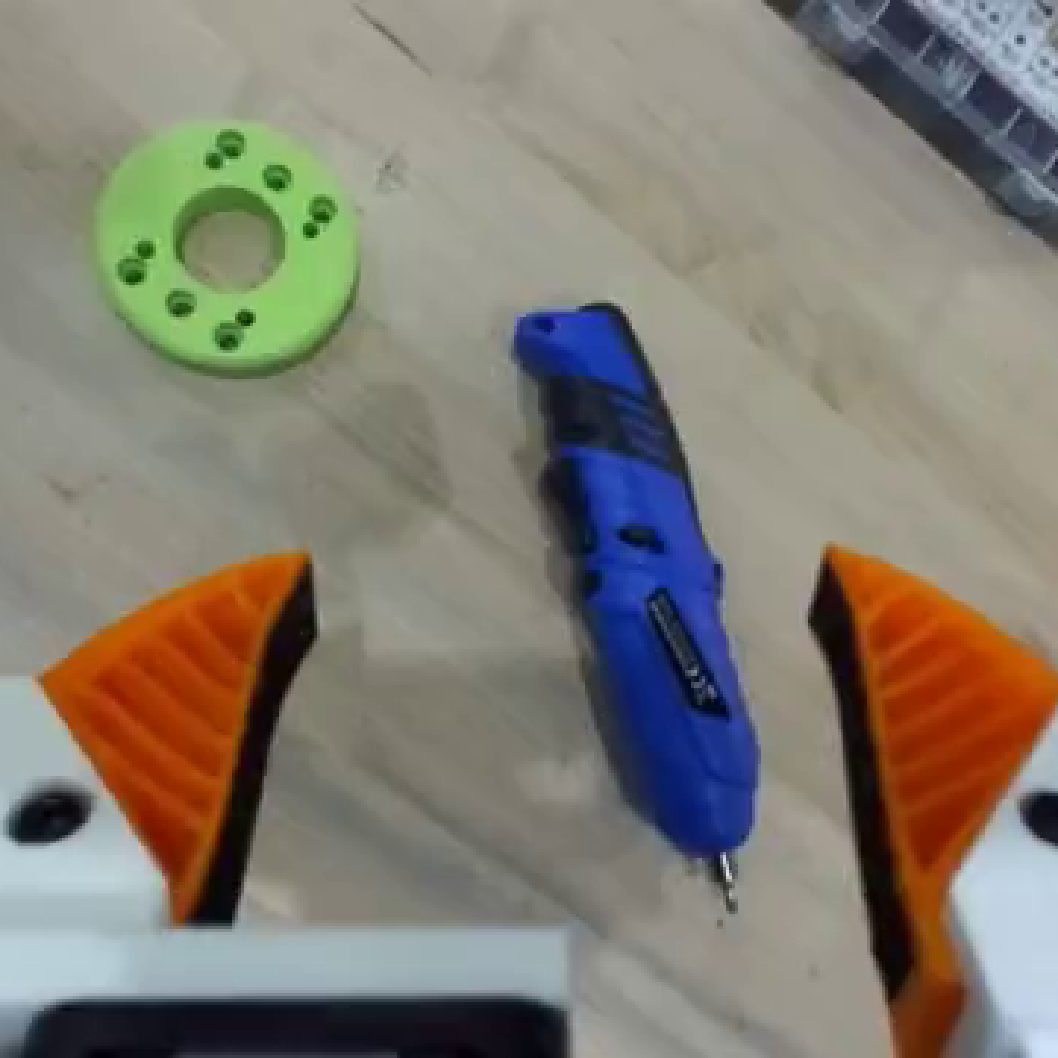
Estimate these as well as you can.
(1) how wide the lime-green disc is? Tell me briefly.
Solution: 0.088 m
